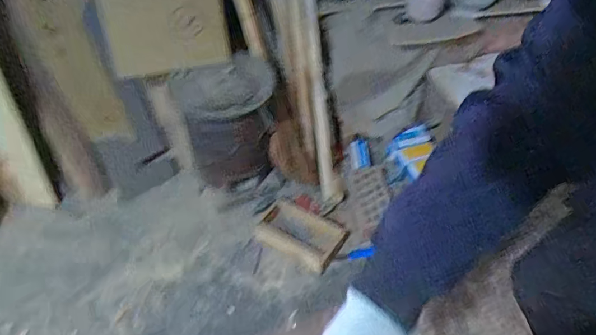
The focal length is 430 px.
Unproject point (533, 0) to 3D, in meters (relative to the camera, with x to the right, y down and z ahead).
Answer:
(0.893, -0.634, 1.639)

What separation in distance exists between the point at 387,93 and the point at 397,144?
20.9 centimetres

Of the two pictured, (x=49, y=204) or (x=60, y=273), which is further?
(x=49, y=204)

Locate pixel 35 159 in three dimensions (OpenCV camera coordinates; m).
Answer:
(-0.854, -0.025, 1.404)

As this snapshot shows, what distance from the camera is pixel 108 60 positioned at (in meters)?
1.176

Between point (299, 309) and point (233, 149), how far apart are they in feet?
1.656

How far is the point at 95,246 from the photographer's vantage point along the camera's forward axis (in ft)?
4.712

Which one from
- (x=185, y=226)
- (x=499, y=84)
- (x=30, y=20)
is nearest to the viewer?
(x=499, y=84)

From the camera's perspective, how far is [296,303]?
119.9cm

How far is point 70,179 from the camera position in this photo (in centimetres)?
153.7

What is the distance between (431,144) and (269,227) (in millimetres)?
658

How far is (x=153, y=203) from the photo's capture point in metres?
1.466

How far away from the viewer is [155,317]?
1.191 meters

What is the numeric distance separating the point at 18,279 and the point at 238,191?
2.474 ft

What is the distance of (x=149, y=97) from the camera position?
132.3 centimetres

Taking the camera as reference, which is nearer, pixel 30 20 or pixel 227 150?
pixel 30 20

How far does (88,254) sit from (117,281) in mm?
210

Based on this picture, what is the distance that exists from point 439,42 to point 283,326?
1.007 meters

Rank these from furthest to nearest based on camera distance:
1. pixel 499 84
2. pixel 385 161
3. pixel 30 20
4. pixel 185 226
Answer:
pixel 385 161 → pixel 185 226 → pixel 30 20 → pixel 499 84

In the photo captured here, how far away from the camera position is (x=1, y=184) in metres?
1.391

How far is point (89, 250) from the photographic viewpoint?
143.5 cm

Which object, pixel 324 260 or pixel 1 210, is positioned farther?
pixel 1 210

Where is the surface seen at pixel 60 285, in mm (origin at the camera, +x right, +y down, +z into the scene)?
(-778, 387, 1417)
